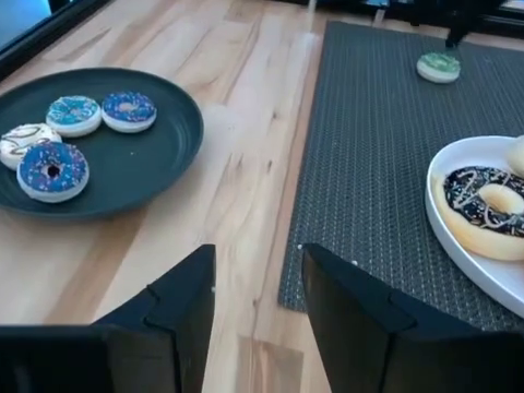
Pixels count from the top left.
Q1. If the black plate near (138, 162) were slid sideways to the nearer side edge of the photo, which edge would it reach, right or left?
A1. left

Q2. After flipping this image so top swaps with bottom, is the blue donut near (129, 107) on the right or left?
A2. left

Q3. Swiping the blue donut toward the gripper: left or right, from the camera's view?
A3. right

